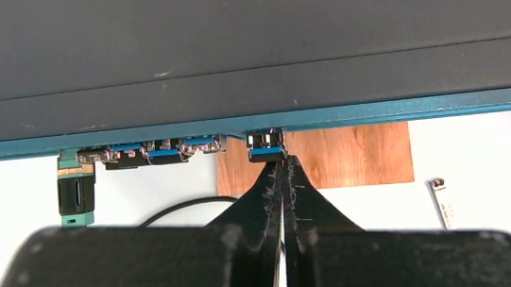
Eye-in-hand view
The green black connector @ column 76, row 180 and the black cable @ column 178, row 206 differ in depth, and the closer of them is the green black connector.
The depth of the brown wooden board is 41.5 cm.
